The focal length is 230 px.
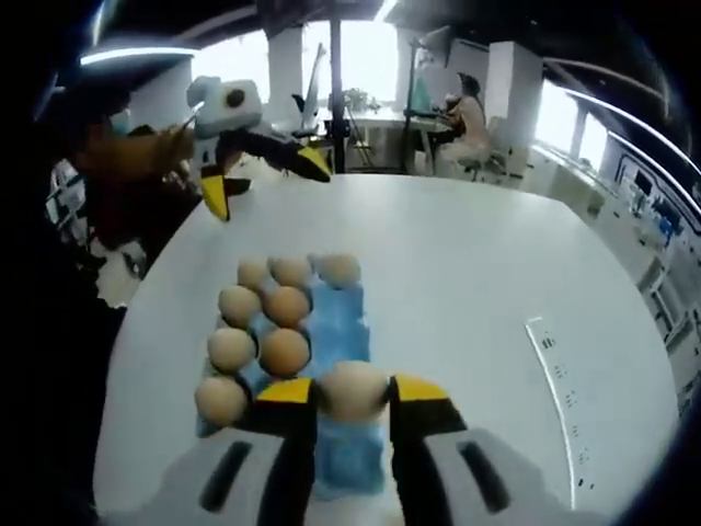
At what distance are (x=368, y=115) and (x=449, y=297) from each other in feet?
7.181

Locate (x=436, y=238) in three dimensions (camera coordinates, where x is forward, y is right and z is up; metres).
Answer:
(0.352, 0.134, 0.051)

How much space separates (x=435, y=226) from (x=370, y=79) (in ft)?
11.186

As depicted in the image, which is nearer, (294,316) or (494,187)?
(294,316)

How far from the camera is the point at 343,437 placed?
134mm

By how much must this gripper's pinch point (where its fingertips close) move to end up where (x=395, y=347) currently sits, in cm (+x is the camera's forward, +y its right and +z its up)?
(8.7, 3.0, -2.1)

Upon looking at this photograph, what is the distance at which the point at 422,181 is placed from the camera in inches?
20.98

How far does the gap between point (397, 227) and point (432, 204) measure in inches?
5.20

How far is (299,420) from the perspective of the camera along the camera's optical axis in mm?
64

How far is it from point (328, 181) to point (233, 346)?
17.6cm

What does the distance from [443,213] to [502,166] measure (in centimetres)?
182.3

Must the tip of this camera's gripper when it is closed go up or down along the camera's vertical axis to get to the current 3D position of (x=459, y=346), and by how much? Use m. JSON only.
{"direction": "down", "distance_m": 0.025}

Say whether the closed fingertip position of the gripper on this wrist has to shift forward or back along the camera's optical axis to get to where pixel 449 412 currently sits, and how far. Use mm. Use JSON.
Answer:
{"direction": "back", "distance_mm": 61}

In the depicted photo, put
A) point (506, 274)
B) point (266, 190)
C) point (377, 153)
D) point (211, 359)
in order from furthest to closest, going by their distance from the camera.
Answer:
point (377, 153), point (266, 190), point (506, 274), point (211, 359)

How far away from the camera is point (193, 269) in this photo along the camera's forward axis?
0.290m

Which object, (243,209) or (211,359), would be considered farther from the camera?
(243,209)

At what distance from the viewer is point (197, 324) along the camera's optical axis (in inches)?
8.60

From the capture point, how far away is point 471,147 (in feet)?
5.172

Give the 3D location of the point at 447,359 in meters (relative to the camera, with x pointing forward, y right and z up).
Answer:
(0.204, 0.094, -0.090)

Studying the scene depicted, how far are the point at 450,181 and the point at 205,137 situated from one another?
574 mm

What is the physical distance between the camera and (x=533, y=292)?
26.9 centimetres

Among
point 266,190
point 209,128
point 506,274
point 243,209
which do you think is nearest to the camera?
point 209,128

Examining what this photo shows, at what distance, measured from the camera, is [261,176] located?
566mm

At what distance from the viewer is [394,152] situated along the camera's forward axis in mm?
2143

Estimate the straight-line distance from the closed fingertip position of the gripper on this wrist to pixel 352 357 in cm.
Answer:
6.0

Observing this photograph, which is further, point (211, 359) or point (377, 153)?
point (377, 153)

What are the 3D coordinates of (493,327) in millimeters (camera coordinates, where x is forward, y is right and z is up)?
(230, 165, -67)
